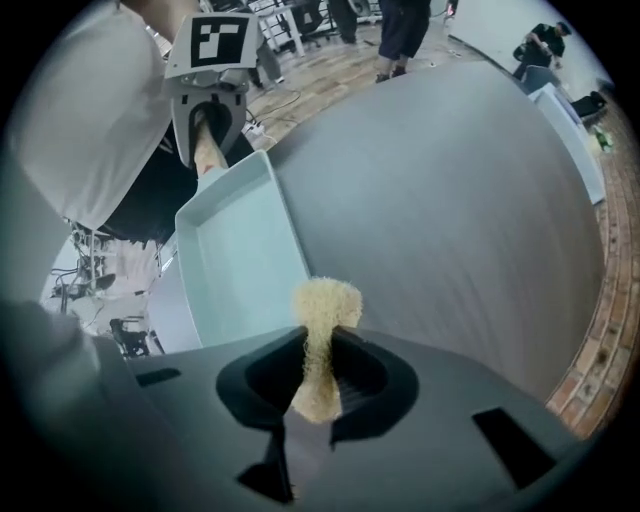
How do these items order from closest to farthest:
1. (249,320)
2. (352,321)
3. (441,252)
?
(352,321), (441,252), (249,320)

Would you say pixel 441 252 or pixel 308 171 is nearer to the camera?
pixel 441 252

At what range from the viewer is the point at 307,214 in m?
0.17

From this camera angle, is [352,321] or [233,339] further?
[233,339]

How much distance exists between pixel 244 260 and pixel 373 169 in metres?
0.19

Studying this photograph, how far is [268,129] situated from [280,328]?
154.6 cm

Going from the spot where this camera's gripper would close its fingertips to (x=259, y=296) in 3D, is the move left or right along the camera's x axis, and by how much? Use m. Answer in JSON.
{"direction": "left", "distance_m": 0.063}

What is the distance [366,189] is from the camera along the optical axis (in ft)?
0.51

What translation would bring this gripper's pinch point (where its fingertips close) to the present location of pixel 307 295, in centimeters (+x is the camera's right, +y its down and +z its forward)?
(-0.2, -2.1, 0.5)

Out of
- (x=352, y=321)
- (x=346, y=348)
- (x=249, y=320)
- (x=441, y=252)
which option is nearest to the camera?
(x=346, y=348)

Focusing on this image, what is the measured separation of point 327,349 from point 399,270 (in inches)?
4.04

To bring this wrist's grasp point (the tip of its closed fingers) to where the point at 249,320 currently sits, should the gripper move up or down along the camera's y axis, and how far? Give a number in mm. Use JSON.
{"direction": "down", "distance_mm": 30}

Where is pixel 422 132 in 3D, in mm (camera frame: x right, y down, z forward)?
(135, -158, 143)

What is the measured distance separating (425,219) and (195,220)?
0.30m

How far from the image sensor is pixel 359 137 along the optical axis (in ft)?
0.52

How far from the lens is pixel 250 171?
15.9cm

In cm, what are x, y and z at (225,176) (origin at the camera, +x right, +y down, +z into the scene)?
(-10.9, -8.9, 14.9)

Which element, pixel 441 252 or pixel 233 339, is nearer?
pixel 441 252

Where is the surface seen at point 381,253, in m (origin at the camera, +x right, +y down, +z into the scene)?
(0.064, 0.000, 0.148)

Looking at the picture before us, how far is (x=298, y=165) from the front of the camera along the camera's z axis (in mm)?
173

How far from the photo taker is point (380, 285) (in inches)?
5.77

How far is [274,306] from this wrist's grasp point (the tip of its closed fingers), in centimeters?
7.1

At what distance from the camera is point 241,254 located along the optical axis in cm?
17.4

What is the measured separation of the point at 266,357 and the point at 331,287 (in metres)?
0.07

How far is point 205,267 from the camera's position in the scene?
18.7 centimetres

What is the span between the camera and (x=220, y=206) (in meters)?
0.18

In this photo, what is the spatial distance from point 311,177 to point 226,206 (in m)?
0.12
